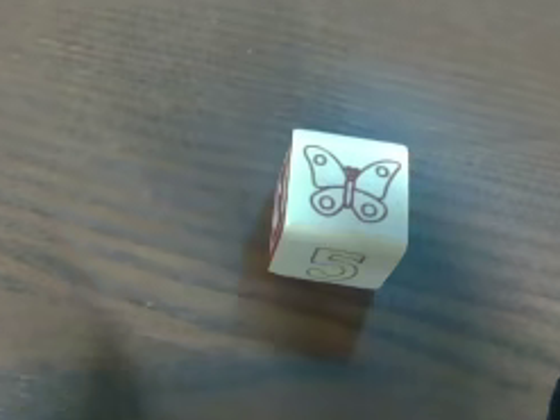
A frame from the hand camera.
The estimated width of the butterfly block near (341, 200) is 0.031 m.
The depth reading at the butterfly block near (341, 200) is 0.178 m.
